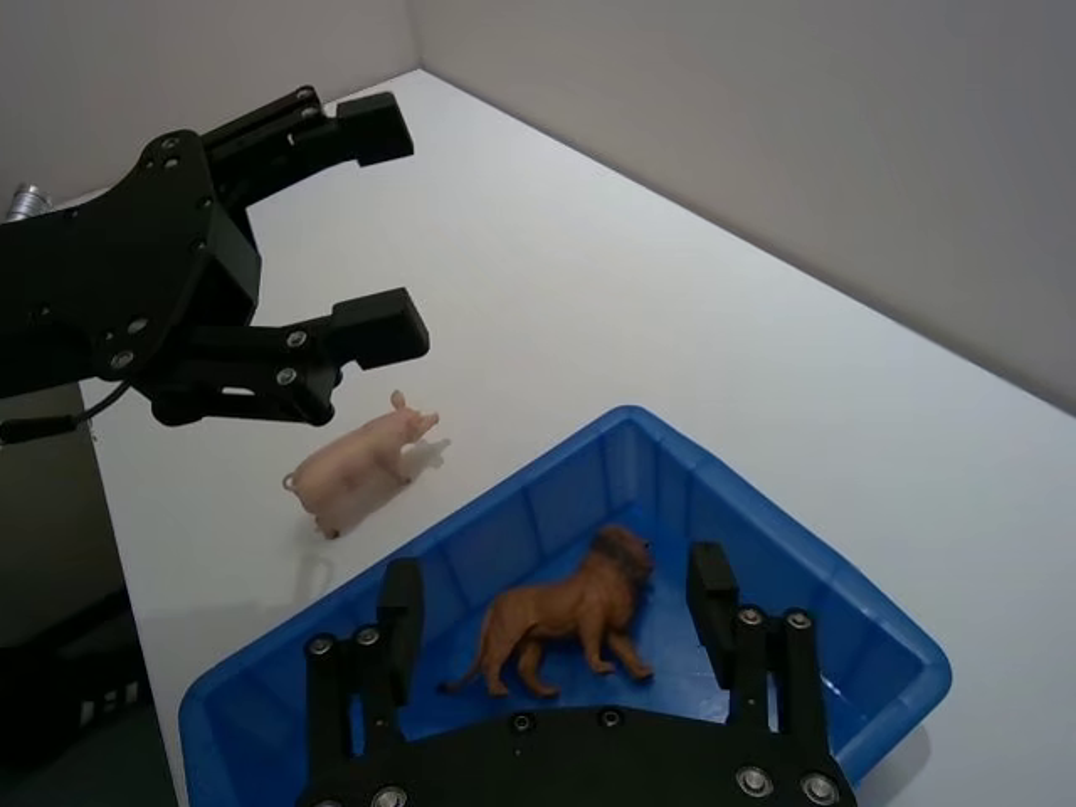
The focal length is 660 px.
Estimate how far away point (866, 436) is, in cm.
38.8
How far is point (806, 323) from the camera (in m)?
0.46
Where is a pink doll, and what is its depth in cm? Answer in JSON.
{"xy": [362, 473], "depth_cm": 37.9}
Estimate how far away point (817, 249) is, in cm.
49.5
